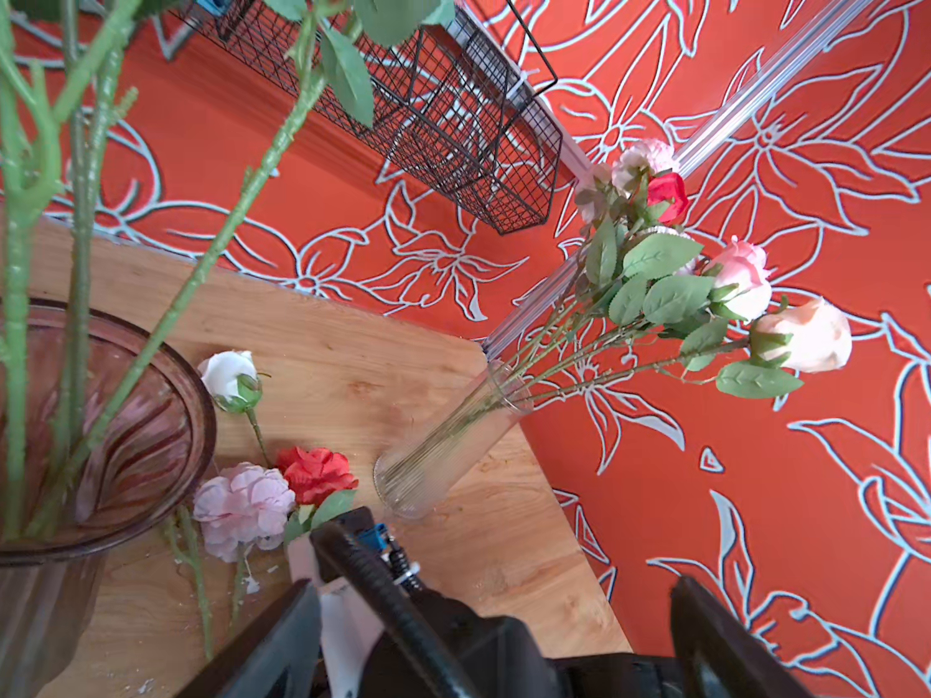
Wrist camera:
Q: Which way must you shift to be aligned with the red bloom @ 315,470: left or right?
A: Hmm, left.
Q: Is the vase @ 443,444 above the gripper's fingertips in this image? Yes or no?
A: Yes.
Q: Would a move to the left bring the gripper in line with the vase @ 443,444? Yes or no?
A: Yes.
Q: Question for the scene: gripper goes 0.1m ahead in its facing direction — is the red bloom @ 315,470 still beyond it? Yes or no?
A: Yes.
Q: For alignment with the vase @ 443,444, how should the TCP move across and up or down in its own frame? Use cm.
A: To center the vase @ 443,444 on the tool axis, the gripper moves 5.0cm to the left and 19.9cm down.
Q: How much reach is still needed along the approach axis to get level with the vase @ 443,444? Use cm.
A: 31.4cm more.
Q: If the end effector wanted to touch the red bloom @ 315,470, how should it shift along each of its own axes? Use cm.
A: Go 16.6cm to the left, 18.0cm down and 25.3cm forward.
